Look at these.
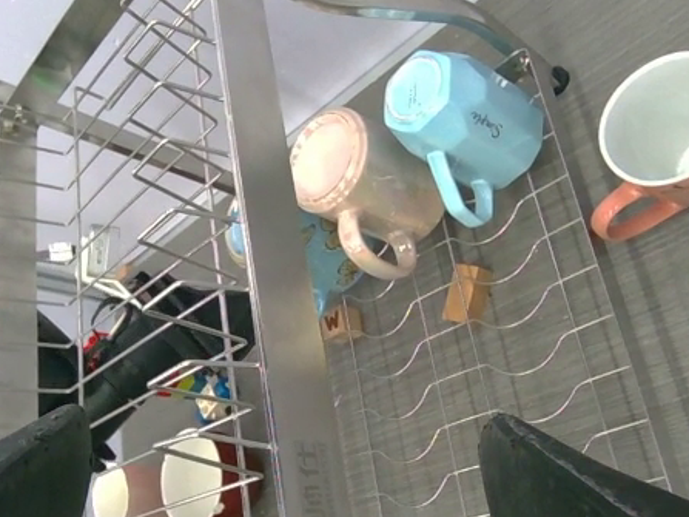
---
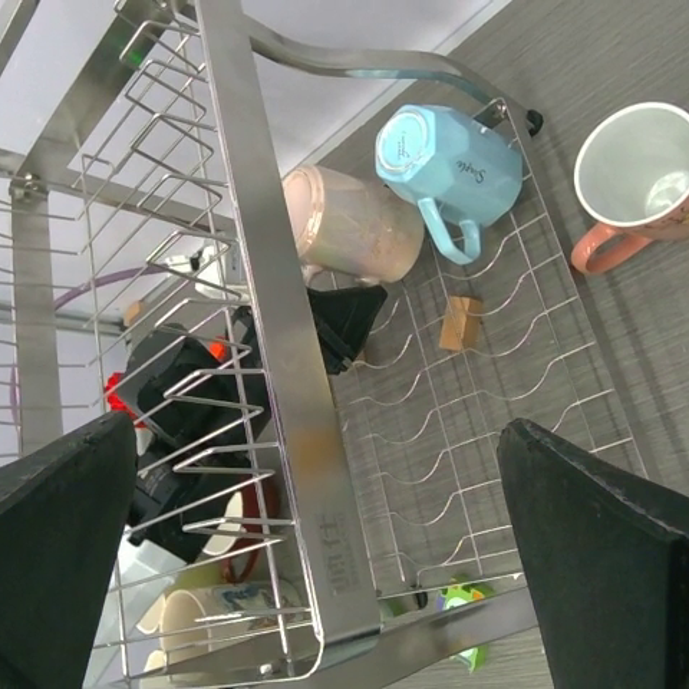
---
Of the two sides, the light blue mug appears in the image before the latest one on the right.
